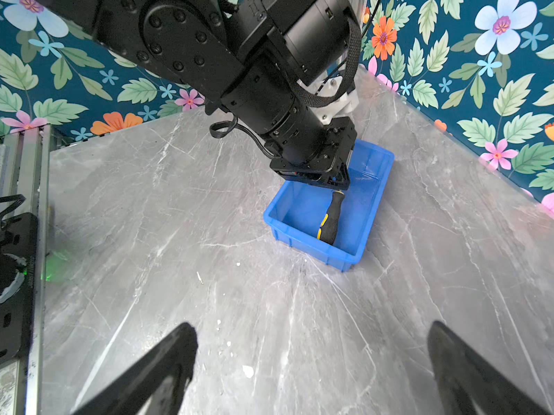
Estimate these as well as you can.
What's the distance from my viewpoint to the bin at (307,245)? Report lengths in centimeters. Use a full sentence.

From where the picture was taken, the bin at (307,245) is about 28.2 cm away.

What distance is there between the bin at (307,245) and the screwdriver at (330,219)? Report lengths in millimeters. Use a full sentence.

The direct distance between the bin at (307,245) and the screwdriver at (330,219) works out to 63 mm.

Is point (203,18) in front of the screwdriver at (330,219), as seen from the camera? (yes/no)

Yes

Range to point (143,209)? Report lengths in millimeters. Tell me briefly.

Along the camera's viewing axis, point (143,209) is 404 mm out.

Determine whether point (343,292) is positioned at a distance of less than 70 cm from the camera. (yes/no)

Yes

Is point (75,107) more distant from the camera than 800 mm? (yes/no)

No

